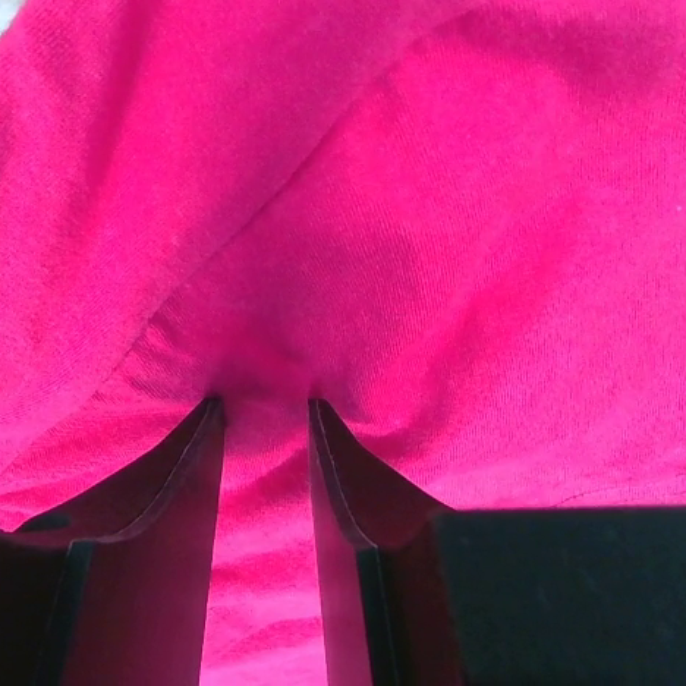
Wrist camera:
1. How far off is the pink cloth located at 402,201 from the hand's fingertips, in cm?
6.4 cm in a straight line.
